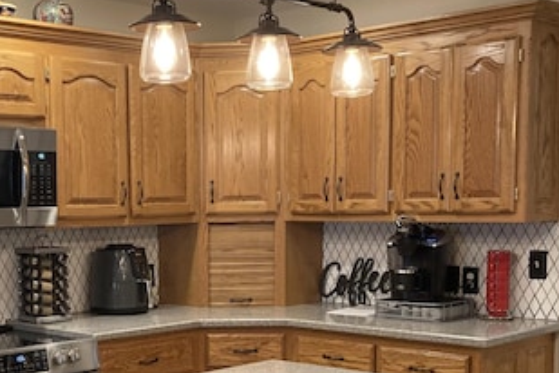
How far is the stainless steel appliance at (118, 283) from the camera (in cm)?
455.9
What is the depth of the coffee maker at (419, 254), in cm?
425.8
